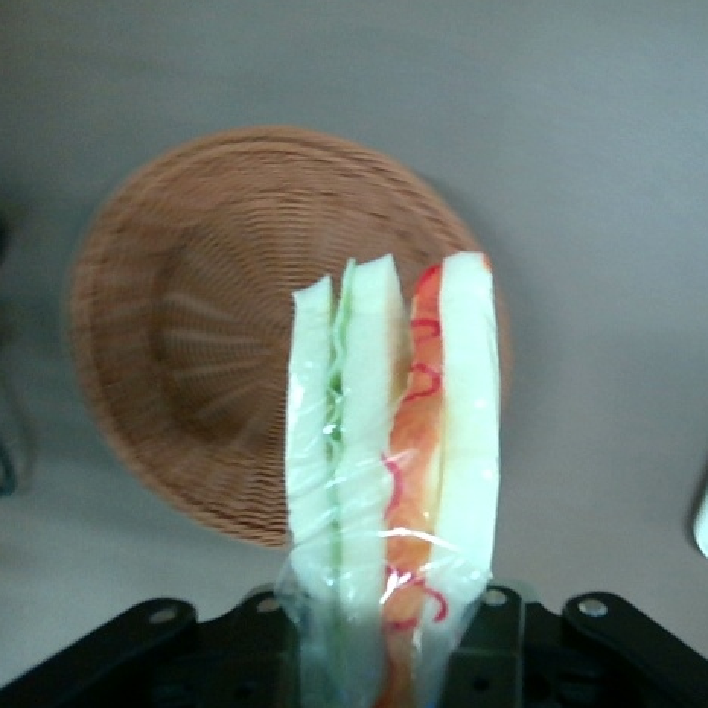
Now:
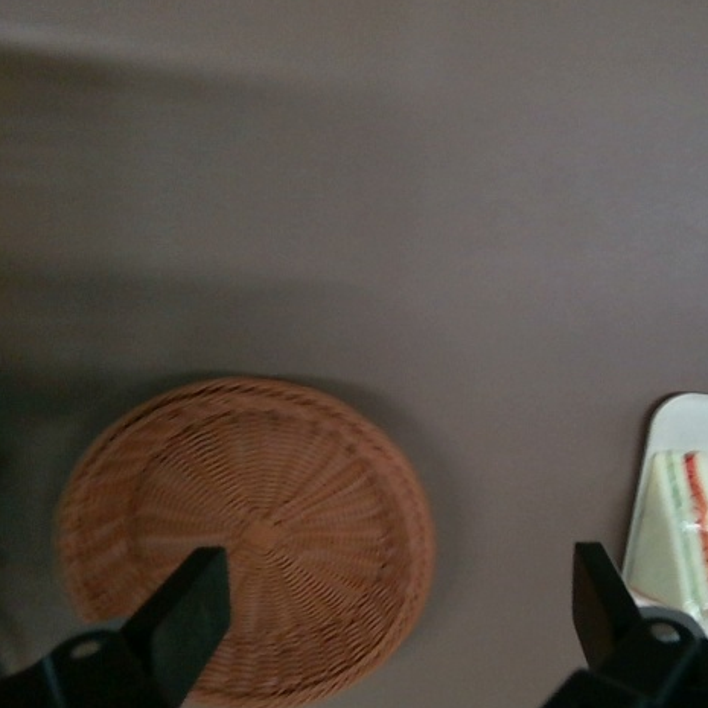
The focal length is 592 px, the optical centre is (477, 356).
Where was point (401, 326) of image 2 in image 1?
[503, 110]
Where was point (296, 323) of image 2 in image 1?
[375, 87]
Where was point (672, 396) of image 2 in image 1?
out of view
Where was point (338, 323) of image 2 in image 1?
[427, 95]
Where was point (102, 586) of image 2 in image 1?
[116, 374]
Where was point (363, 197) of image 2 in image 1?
out of view
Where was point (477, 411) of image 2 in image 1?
[578, 237]
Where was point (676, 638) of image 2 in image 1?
on the gripper
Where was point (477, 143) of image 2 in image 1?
out of view
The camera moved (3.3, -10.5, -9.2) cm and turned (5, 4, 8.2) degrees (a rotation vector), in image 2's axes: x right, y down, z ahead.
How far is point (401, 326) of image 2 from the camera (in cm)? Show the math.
Match in image 1: (503, 110)
Lens distortion: small
Corrected for the turn = (503, 110) rotated by (-5, -4, -8.2) degrees = (431, 170)
Shift in y = 170 - 326 = -156 px
Pixels from centre = 170 - 356 = -186 px
Depth = (focal length * move down - pixels from centre * move ahead) / shift = (592 * (-10.5) - (-186) * (-9.2)) / (-156) = (-6216 - 1711.2) / (-156) = -7927.2 / (-156) = 50.8 cm
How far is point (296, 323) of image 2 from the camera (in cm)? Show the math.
Match in image 1: (375, 87)
Lens distortion: small
Corrected for the turn = (375, 87) rotated by (-5, -4, -8.2) degrees = (303, 163)
Shift in y = 163 - 323 = -160 px
Pixels from centre = 163 - 356 = -193 px
Depth = (focal length * move down - pixels from centre * move ahead) / shift = (592 * (-10.5) - (-193) * (-9.2)) / (-160) = (-6216 - 1775.6) / (-160) = -7991.6 / (-160) = 49.9 cm
